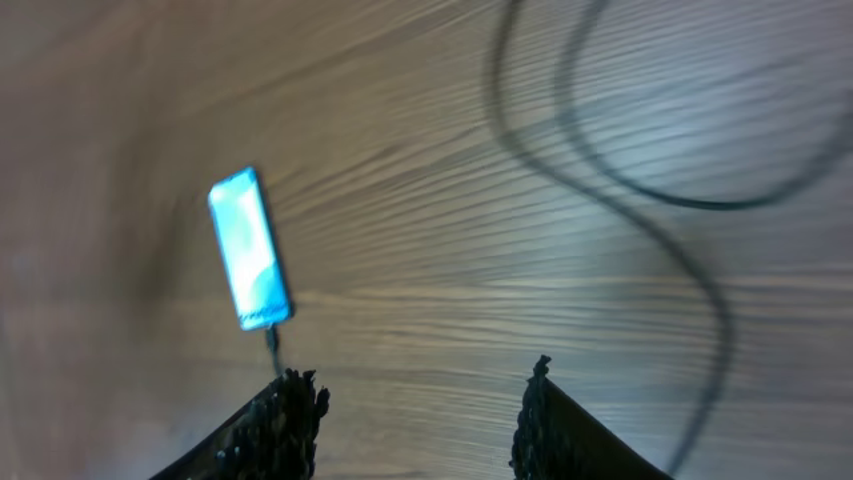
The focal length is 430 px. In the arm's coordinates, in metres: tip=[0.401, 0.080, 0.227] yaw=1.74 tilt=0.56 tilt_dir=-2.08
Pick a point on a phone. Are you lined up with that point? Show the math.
Phone: pixel (247, 247)
Going straight down, the gripper lands at: (571, 263)
Error right in the picture ~ -0.315 m
Error up in the picture ~ -0.006 m, after correcting for the viewing angle (in raw pixels, the point is above the landing spot)
Picture right, in the arm's axes = (cos(yaw), sin(yaw)) = (cos(1.74), sin(1.74)) = (-0.168, 0.986)
Picture up, in the arm's axes = (-sin(yaw), cos(yaw)) = (-0.986, -0.168)
Move = error right * picture right + error up * picture up = -0.315 * (-0.168, 0.986) + (-0.006) * (-0.986, -0.168) = (0.059, -0.310) m
Goal = tip + move = (0.401, 0.080) + (0.059, -0.310) = (0.460, -0.230) m
Distance to move = sqrt(0.059**2 + (-0.310)**2) = 0.316 m
Lined up (within 0.02 m)? 0.316 >= 0.02, so no
